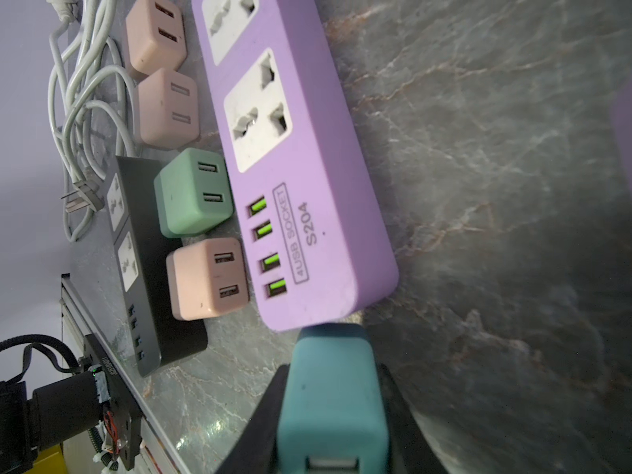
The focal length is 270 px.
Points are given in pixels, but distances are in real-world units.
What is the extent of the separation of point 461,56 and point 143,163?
0.780ft

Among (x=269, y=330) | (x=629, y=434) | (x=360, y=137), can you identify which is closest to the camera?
(x=629, y=434)

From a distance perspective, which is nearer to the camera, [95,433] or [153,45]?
[153,45]

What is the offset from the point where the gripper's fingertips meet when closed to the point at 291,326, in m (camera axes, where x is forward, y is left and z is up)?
(0.002, 0.013, 0.018)

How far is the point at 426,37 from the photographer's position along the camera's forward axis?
0.295 ft

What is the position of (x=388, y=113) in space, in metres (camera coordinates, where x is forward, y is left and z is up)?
(0.101, -0.028, 0.045)

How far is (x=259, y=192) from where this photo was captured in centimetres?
10.5

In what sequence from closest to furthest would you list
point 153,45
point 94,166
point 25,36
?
point 153,45, point 94,166, point 25,36

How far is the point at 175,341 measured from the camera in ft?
0.611

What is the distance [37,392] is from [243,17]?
1.371ft

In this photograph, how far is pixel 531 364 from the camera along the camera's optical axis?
7.7 cm

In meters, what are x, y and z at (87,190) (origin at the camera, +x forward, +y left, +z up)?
(0.306, 0.250, 0.048)

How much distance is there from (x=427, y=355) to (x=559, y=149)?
0.074 m

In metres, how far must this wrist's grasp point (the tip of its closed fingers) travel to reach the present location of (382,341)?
0.027

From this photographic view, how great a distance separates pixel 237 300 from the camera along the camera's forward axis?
157 millimetres

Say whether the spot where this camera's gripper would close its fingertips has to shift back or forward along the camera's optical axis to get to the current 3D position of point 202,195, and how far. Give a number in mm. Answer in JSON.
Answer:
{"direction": "forward", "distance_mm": 60}

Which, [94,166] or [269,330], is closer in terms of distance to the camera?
[269,330]

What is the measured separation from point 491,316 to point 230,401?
0.171 metres

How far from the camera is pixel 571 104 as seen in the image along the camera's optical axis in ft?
0.220

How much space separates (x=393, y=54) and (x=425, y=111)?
0.026 meters

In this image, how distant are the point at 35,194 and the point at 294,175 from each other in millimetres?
667

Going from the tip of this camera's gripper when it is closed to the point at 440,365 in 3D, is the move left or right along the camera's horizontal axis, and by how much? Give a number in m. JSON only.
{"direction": "right", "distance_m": 0.040}

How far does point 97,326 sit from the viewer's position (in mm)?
407

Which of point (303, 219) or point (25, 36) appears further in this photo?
point (25, 36)

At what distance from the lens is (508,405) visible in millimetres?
81

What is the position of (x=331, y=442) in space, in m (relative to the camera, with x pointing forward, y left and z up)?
(0.061, -0.004, -0.043)

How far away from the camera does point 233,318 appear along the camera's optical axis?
17.7 cm
